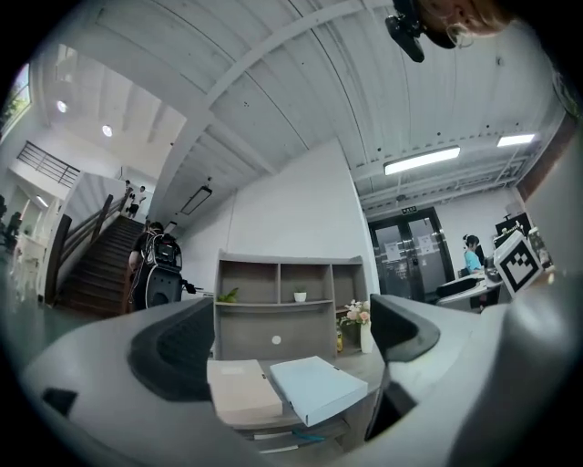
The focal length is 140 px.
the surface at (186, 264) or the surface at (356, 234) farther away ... surface at (186, 264)
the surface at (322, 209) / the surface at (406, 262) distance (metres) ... 3.01
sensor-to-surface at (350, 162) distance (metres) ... 2.00
